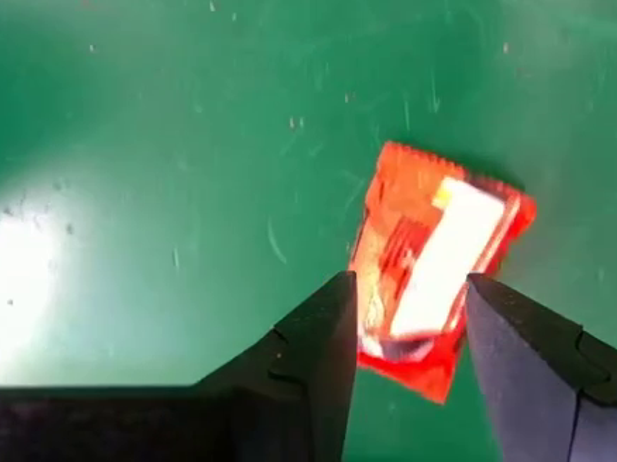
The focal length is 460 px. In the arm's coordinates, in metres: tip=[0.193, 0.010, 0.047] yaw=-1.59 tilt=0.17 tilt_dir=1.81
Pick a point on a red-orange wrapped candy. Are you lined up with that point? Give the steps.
Red-orange wrapped candy: pixel (441, 237)
Going straight down, the gripper lands at: (423, 227)
Error right in the image ≈ 0.005 m
Error up in the image ≈ -0.003 m
Image right, in the arm's axes = (cos(yaw), sin(yaw)) = (cos(-1.59), sin(-1.59)) = (-0.019, -1.000)
Image up, in the arm's axes = (-sin(yaw), cos(yaw)) = (1.000, -0.019)
Move = error right × image right + error up × image up = 0.005 × (-0.019, -1.000) + (-0.003) × (1.000, -0.019) = (-0.003, -0.005) m
Goal = tip + move = (0.193, 0.010) + (-0.003, -0.005) = (0.190, 0.005) m
Length of the move = √((-0.003)² + (-0.005)²) = 0.006 m
Lined up (within 0.02 m)? 0.006 < 0.02, so yes
